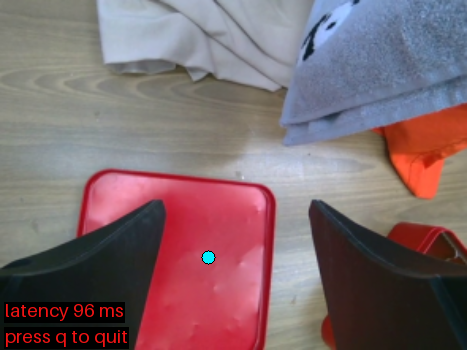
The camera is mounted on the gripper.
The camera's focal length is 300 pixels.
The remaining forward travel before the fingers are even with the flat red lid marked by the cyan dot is 4.6 cm.
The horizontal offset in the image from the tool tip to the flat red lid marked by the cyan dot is 3.4 cm left.
